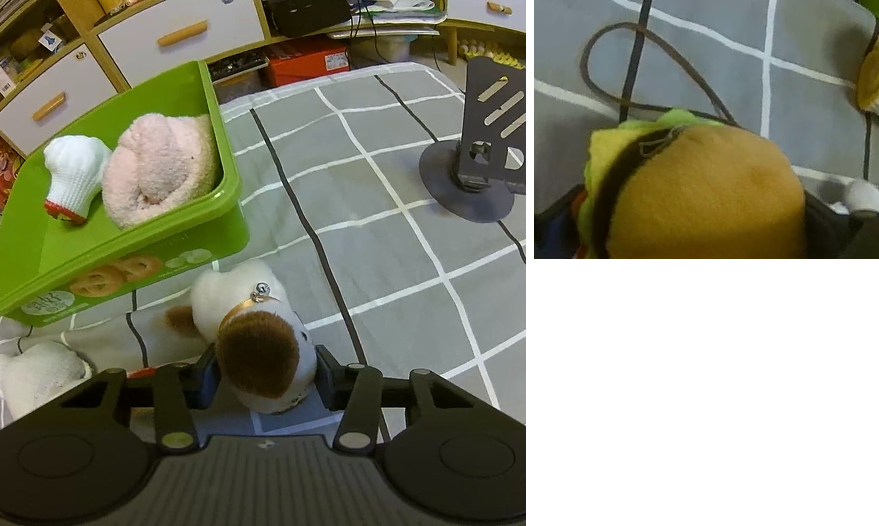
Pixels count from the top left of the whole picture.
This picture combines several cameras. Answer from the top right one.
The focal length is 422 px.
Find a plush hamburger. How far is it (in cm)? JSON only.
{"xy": [699, 204], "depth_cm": 11.1}
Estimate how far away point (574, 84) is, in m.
0.176
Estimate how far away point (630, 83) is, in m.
0.188
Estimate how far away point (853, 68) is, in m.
0.242
